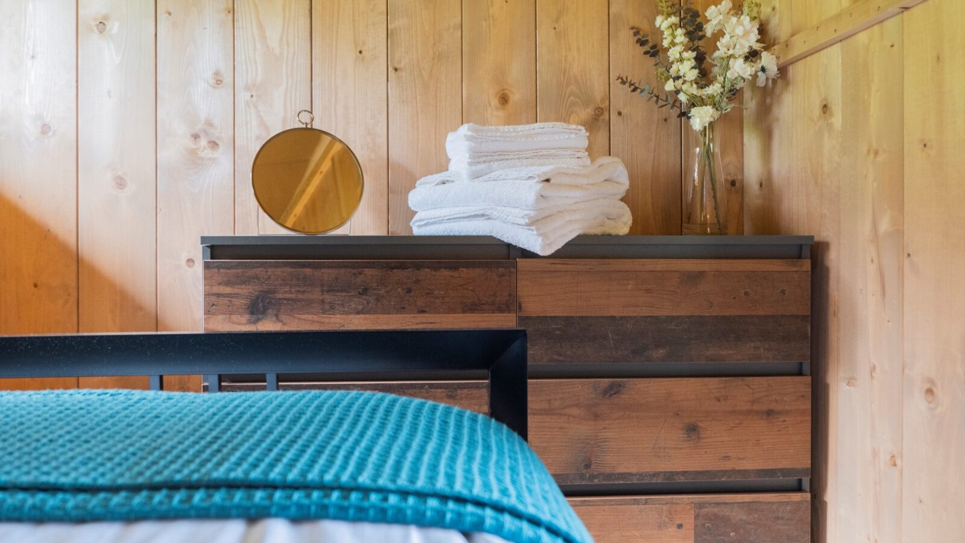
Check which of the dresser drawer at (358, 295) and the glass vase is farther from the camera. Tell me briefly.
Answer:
The glass vase, I'd say.
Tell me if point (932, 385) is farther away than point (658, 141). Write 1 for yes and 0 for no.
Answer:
0
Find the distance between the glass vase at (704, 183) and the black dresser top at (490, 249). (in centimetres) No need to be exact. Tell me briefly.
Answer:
Approximately 61cm.
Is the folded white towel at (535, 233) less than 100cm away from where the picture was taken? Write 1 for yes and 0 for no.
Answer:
0
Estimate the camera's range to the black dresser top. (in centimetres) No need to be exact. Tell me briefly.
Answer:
Close to 190cm.
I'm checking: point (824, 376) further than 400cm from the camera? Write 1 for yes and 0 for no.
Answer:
0
